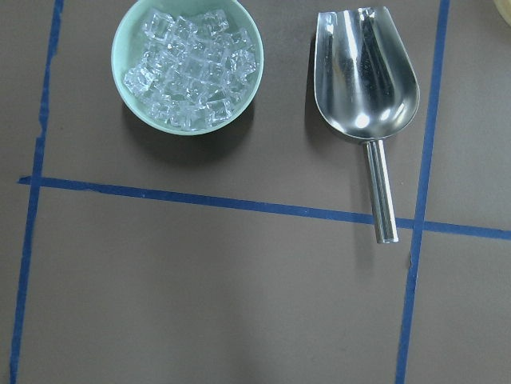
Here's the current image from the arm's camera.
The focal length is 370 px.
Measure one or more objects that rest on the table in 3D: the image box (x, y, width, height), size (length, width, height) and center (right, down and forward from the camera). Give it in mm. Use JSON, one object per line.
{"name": "metal scoop", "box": [314, 7, 105, 236], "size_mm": [228, 94, 55], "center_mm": [108, -70, 359]}

